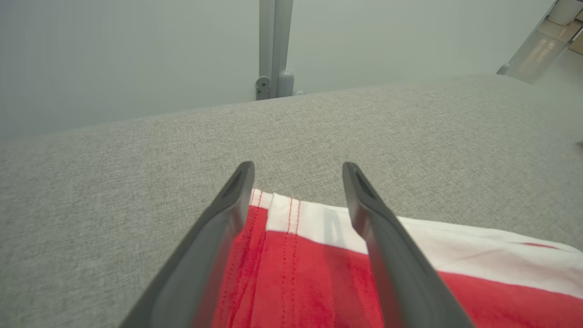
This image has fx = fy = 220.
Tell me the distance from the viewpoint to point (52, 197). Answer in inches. 4.8 inches
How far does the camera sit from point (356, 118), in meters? 0.210 meters
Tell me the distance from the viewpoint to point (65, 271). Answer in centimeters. 9.9 centimeters
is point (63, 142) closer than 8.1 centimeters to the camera no
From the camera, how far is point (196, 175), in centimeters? 14.5 centimeters
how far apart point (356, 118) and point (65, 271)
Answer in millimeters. 221 millimeters
